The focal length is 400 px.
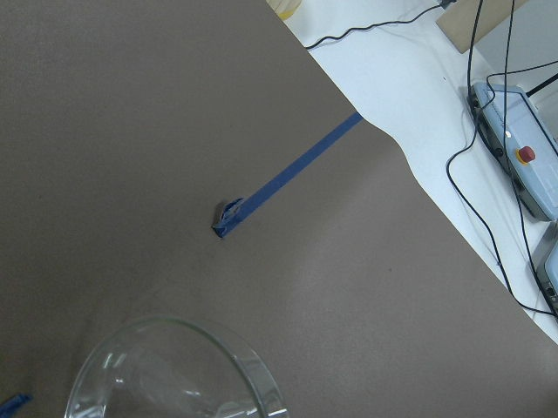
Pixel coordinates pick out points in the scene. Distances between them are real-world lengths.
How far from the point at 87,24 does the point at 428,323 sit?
0.362 metres

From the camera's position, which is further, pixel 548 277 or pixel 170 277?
pixel 548 277

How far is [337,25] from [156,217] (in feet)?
1.761

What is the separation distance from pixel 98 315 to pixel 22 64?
0.560 ft

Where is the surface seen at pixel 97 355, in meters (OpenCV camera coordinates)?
(-0.097, 0.078, 0.216)

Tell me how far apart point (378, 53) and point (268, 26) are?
1.165ft

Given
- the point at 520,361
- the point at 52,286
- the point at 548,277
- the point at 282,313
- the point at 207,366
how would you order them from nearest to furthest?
the point at 52,286 < the point at 207,366 < the point at 282,313 < the point at 520,361 < the point at 548,277

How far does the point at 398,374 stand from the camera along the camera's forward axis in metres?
0.313

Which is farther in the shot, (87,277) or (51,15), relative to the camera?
(51,15)

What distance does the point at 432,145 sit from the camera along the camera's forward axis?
667 millimetres

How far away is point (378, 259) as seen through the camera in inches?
13.80

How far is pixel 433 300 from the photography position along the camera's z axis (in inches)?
14.36

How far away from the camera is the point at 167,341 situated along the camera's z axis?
0.237 m

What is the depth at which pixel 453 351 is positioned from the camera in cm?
35.2

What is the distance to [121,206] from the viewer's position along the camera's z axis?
25.6cm

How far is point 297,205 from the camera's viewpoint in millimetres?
329

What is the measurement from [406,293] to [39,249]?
10.99 inches

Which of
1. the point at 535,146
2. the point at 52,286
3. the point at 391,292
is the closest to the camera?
the point at 52,286

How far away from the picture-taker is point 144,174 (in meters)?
0.273

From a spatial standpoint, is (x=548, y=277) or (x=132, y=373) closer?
(x=132, y=373)

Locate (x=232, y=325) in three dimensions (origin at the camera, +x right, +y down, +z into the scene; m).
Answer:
(-0.030, 0.074, 0.261)

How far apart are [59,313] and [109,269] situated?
35 mm

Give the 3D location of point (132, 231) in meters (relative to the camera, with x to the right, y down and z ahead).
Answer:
(-0.091, 0.013, 0.253)
